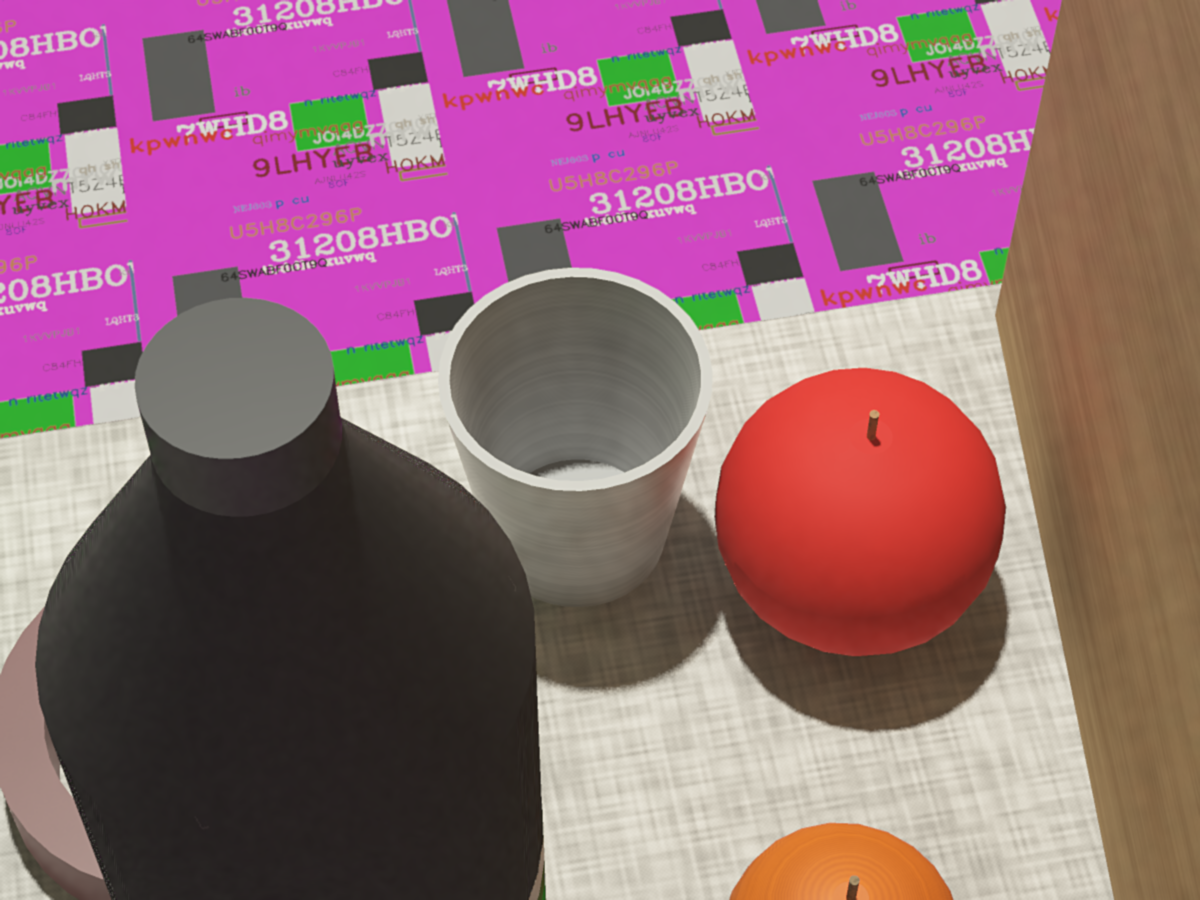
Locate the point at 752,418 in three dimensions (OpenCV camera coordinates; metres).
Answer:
(0.041, -0.009, 0.695)

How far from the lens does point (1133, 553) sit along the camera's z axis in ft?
2.073

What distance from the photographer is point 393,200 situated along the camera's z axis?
5.263 feet

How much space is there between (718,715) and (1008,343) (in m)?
0.150

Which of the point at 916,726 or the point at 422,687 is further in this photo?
the point at 916,726

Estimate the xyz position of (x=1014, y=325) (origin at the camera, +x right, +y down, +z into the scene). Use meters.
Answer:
(0.122, -0.037, 0.756)

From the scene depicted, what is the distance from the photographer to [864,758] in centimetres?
69.9

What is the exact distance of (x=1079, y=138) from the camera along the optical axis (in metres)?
0.661

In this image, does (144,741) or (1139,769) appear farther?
(1139,769)

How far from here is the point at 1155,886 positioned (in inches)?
24.83

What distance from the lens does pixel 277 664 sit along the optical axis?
1.343 feet

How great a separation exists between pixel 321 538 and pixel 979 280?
1204 mm

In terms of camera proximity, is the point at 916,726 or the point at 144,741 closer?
the point at 144,741

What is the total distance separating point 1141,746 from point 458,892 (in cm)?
23.5

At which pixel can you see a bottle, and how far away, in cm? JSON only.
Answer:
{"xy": [291, 647], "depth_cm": 40.8}

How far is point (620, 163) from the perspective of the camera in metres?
1.621

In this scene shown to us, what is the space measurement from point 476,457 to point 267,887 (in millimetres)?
240

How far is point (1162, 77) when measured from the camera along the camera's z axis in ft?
1.899
